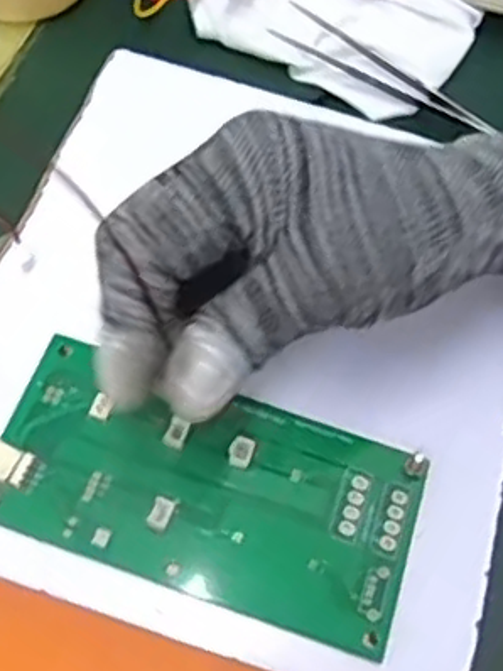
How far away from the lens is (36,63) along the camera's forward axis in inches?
16.71

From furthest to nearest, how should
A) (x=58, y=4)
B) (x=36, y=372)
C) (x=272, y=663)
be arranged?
1. (x=58, y=4)
2. (x=36, y=372)
3. (x=272, y=663)

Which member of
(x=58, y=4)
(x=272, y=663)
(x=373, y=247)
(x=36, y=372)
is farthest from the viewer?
(x=58, y=4)

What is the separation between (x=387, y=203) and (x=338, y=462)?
97 mm

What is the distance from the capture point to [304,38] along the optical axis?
16.09 inches

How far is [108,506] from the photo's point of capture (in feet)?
1.02

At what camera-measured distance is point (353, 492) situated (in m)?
0.32

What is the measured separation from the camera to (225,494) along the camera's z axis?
311mm

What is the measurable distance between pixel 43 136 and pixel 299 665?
10.26 inches

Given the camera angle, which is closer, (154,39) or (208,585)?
(208,585)

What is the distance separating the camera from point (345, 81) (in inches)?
15.98

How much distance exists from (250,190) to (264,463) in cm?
9.9

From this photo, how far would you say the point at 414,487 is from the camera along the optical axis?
0.32 metres

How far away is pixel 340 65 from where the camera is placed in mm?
405

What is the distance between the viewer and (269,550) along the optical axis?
30.6cm

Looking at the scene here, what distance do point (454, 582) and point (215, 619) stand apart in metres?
0.07

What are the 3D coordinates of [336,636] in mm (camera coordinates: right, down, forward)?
(26, 89, 296)

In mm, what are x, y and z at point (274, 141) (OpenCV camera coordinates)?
(6, -54, 257)

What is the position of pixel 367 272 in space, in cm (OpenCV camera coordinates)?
(3.2, -1.7, 26.3)

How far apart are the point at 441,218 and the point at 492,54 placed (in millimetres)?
187

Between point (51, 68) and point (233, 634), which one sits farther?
point (51, 68)

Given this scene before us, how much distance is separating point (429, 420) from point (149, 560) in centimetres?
10.4

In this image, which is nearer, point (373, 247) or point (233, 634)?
point (373, 247)
